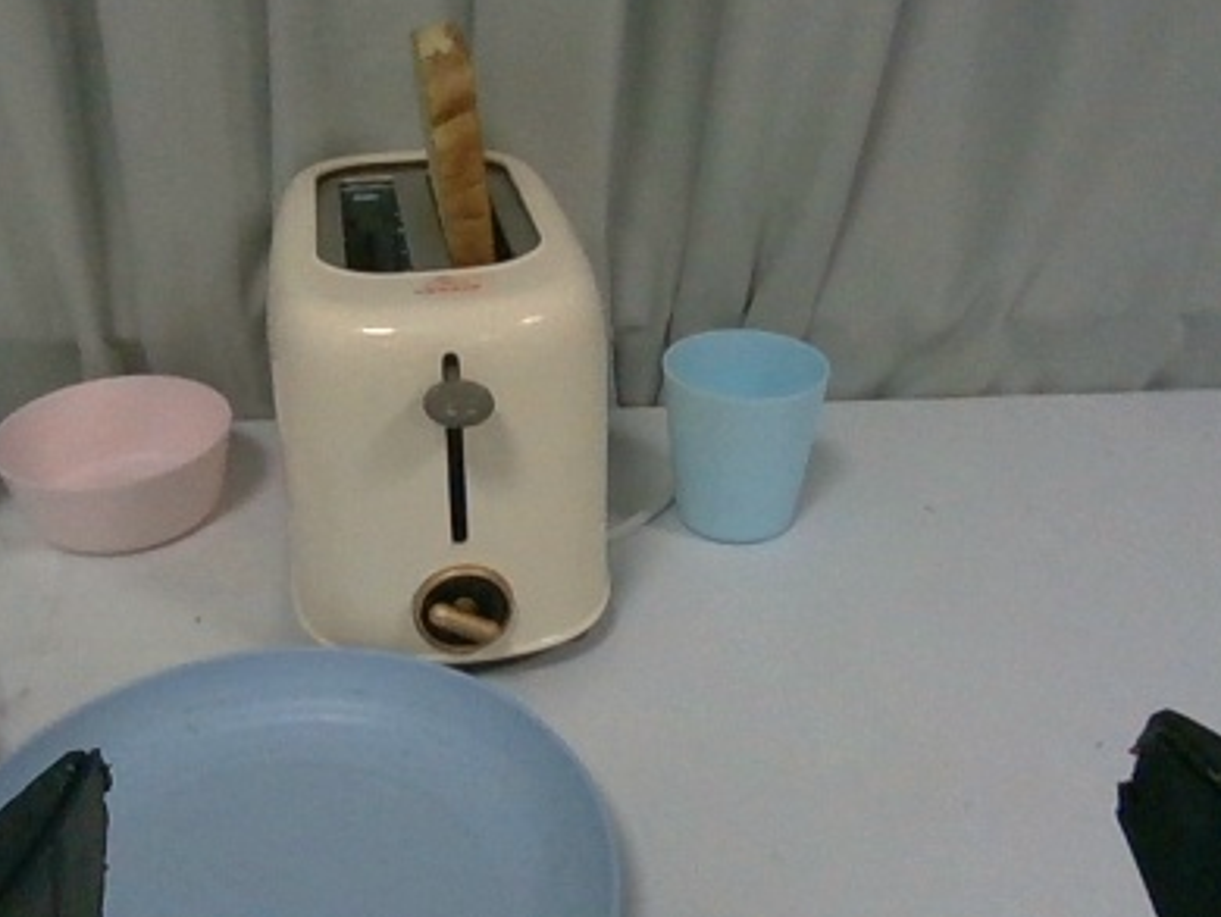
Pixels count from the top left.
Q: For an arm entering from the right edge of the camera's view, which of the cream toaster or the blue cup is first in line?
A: the blue cup
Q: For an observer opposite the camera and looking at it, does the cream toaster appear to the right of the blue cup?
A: yes
